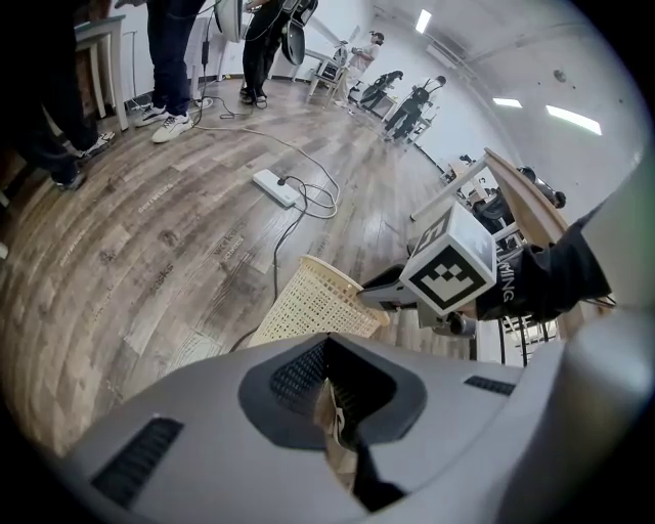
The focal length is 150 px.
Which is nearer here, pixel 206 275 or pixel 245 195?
pixel 206 275

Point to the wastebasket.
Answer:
(308,302)

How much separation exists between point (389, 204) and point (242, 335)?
1186 mm

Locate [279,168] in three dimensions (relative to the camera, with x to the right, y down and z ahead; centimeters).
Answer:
(-25.3, -48.8, 74.0)

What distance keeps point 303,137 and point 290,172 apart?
0.565 metres

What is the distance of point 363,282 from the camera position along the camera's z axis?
64.7 centimetres

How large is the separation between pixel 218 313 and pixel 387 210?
3.621 ft

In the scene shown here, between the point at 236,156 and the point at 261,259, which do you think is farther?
the point at 236,156

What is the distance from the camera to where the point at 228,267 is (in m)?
0.437

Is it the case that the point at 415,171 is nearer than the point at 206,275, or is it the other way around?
the point at 206,275

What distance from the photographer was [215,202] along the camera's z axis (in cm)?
50.1

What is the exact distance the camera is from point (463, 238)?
0.099 meters

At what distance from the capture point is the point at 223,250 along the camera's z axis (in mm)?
450

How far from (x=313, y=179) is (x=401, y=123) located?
2989mm

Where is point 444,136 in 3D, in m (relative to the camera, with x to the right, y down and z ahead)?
(3.823, -3.982, 3.463)

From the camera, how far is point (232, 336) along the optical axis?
0.364 metres

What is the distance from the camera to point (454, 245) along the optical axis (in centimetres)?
9.8

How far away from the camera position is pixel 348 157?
46.68 inches
